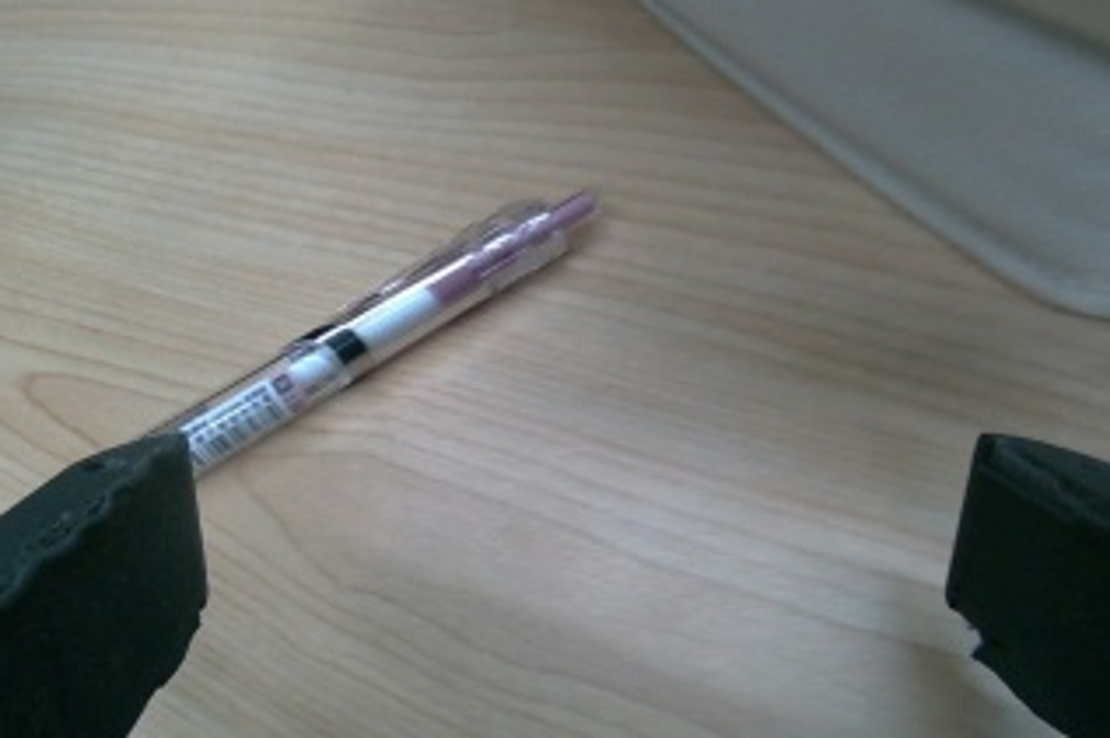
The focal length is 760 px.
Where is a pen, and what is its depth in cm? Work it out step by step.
Location: (383, 320)
Endpoints: (367, 299), (402, 355)
Apparent span = sqrt((402 - 367)^2 + (355 - 299)^2) = 66 px
Real span: about 1.2 cm
Distance from the camera = focal length * real span / apparent span = 760 * 1.2 / 66 = 13.8 cm
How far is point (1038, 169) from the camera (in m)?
0.107
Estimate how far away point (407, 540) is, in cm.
12.2
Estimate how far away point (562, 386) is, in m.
0.133
